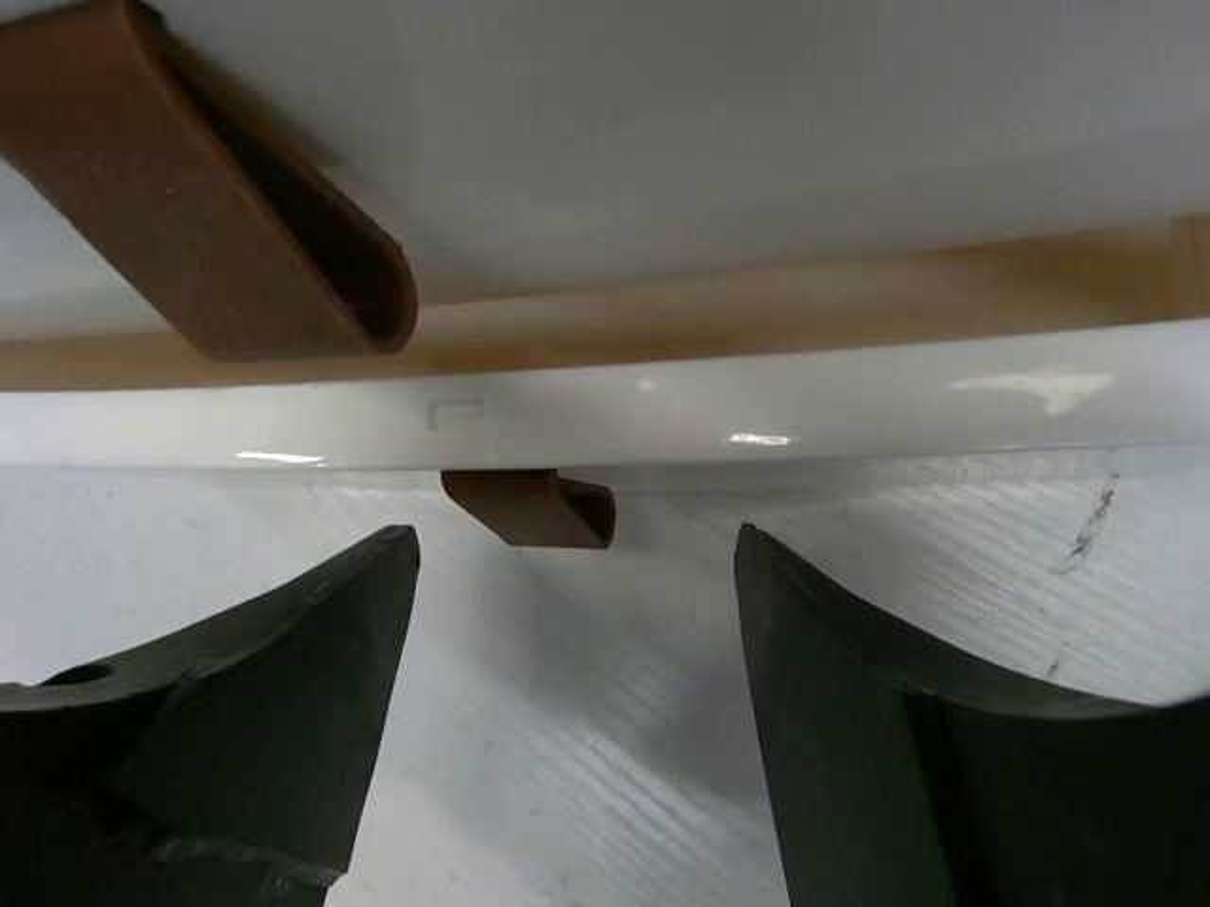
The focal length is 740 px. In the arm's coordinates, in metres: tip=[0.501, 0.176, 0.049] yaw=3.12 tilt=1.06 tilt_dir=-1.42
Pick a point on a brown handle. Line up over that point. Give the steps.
Brown handle: pixel (199, 203)
Spot straight below the gripper: (574, 547)
Offset right in the picture ≈ 0.005 m (measured parallel to the ground, though from here the point appears left of the landing spot)
Offset up in the picture ≈ 0.023 m
Picture right, in the arm's axes = (cos(yaw), sin(yaw)) = (cos(3.12), sin(3.12)) = (-1.000, 0.022)
Picture up, in the arm's axes = (-sin(yaw), cos(yaw)) = (-0.022, -1.000)
Move = offset right × picture right + offset up × picture up = 0.005 × (-1.000, 0.022) + 0.023 × (-0.022, -1.000) = (-0.006, -0.023) m
New position = tip + move = (0.501, 0.176) + (-0.006, -0.023) = (0.495, 0.153) m
Length of the move = √((-0.006)² + (-0.023)²) = 0.024 m
Lined up already (within 0.02 m)? 0.024 ≥ 0.02, so no
